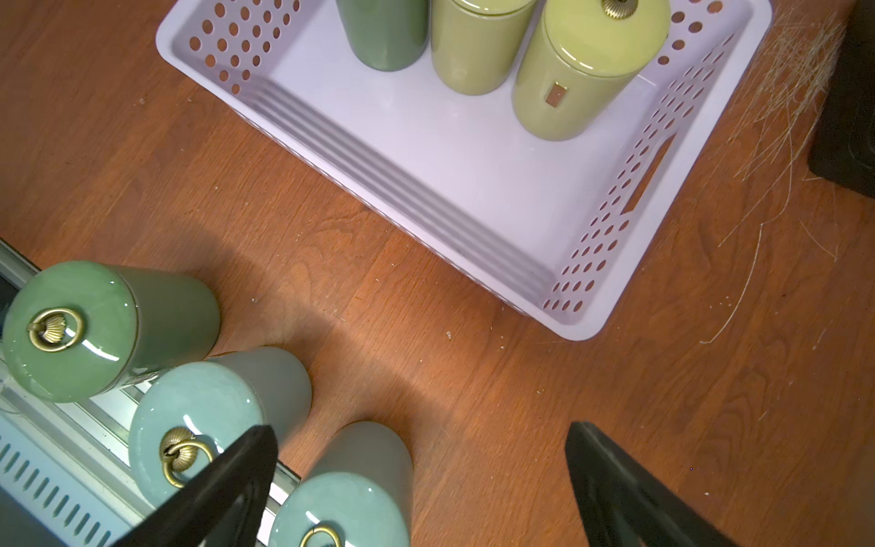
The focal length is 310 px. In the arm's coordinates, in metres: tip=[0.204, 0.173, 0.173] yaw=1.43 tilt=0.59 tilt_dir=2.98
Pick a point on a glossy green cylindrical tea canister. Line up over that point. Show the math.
Glossy green cylindrical tea canister: pixel (98, 325)
Where the gripper would land: (422, 360)
Gap right in the image ~ -0.188 m
Gap up in the image ~ 0.028 m
Image right, in the arm's axes = (cos(yaw), sin(yaw)) = (cos(1.43), sin(1.43)) = (0.140, 0.990)
Image up, in the arm's axes = (-sin(yaw), cos(yaw)) = (-0.990, 0.140)
Move = gap right * image right + gap up * image up = -0.188 * (0.140, 0.990) + 0.028 * (-0.990, 0.140) = (-0.054, -0.182) m
New position = tip + move = (0.204, 0.173) + (-0.054, -0.182) = (0.150, -0.009) m
Length of the move = sqrt((-0.054)**2 + (-0.182)**2) = 0.190 m
Lined up already (within 0.02 m)? 0.190 >= 0.02, so no
